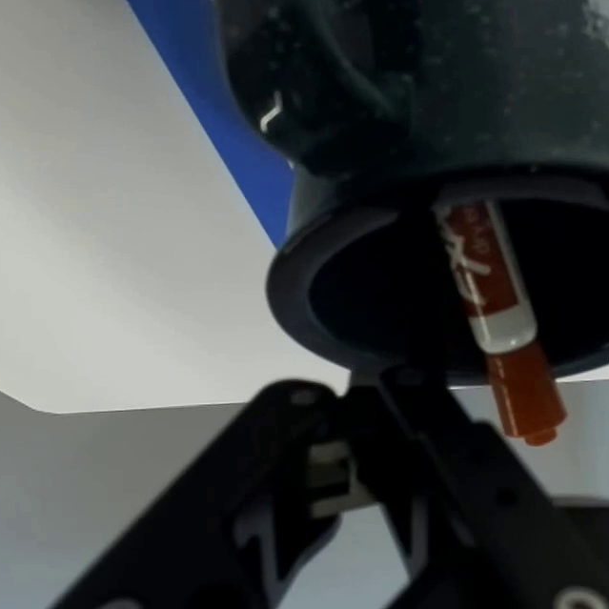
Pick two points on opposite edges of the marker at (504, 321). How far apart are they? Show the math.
True size ≈ 1.6 cm
Endpoints: (473, 332), (533, 312)
Size in the image = sqrt((533 - 473)^2 + (332 - 312)^2) = 63 px
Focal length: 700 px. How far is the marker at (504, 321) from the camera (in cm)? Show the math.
Depth = focal length * true size / size in the image = 700 * 1.6 / 63 = 17.8 cm
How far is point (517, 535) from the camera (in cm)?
7.9
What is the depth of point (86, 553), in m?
1.155
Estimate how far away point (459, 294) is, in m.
0.194
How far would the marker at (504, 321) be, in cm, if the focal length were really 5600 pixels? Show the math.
Depth = focal length * true size / size in the image = 5600 * 1.6 / 63 = 142.2 cm
